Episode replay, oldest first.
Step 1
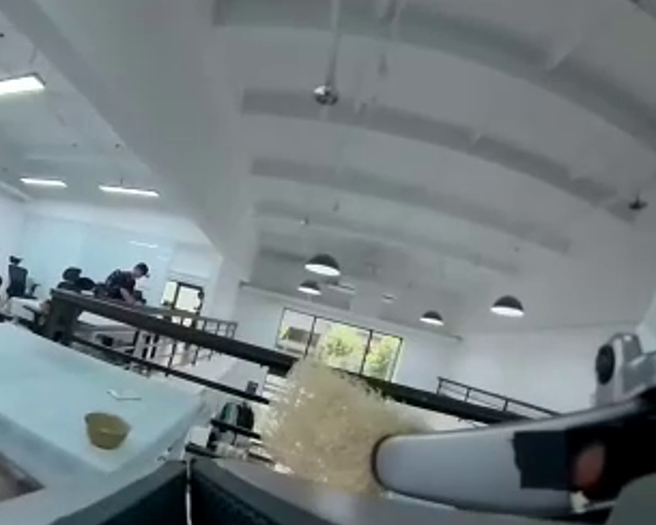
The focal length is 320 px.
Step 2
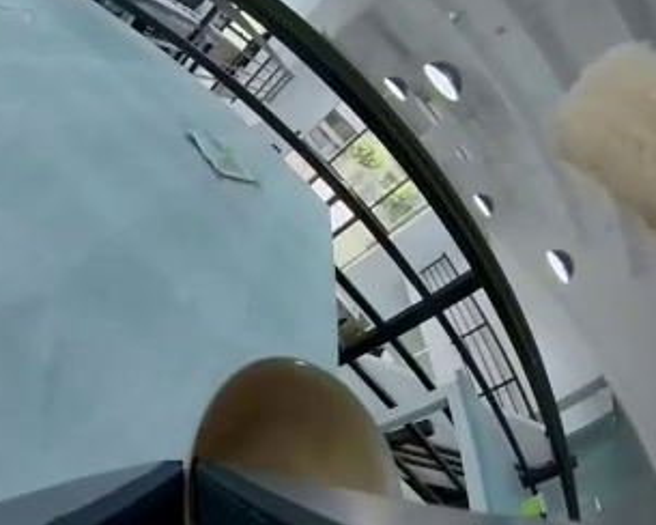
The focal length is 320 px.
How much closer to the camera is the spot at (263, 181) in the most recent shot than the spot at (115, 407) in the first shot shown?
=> 0.25 m
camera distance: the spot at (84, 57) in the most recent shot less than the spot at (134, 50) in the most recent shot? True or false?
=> True
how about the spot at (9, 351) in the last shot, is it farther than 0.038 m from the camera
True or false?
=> True
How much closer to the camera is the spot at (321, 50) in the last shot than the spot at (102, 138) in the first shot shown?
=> 3.71 m
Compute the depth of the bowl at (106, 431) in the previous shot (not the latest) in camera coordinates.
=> Around 0.53 m
